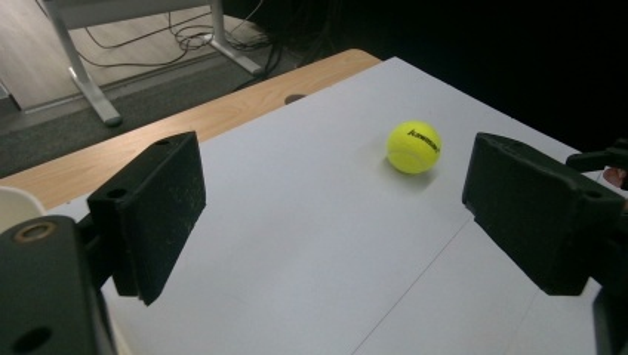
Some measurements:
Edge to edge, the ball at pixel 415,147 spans 6.3 cm.
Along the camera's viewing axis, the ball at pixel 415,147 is 37.9 cm out.
